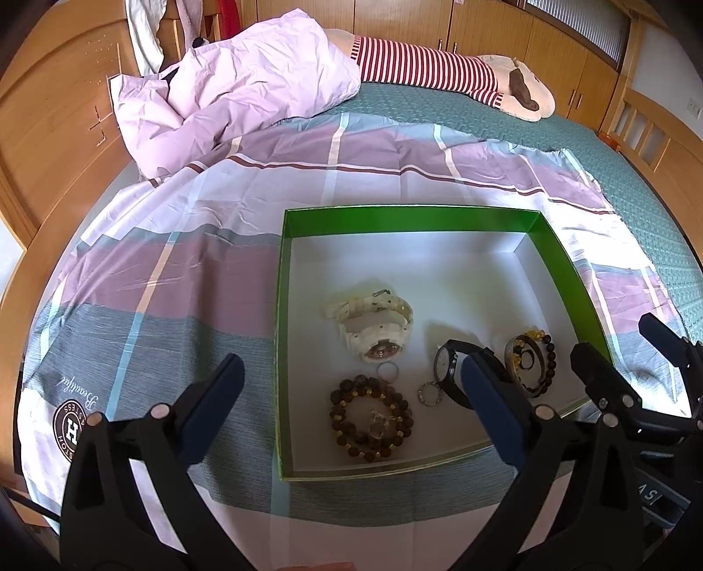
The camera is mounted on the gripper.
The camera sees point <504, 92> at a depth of 65.4 cm.
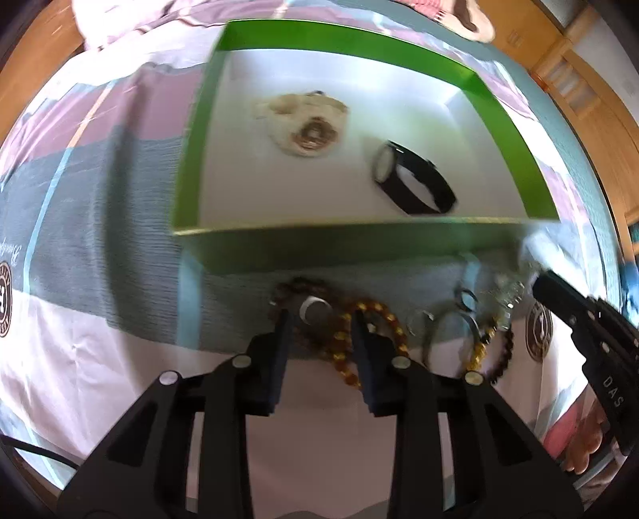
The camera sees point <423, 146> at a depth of 21.5 cm.
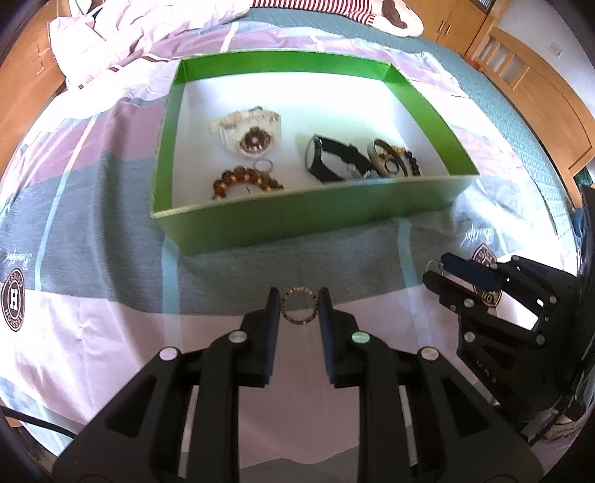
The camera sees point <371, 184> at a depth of 13.5 cm.
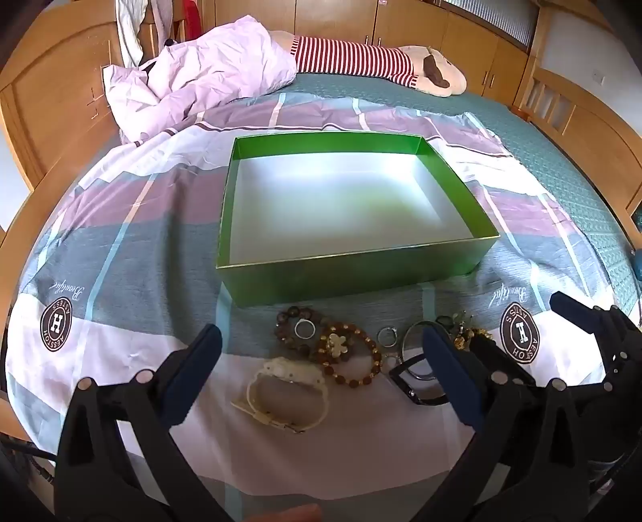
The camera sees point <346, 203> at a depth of 32.6 cm.
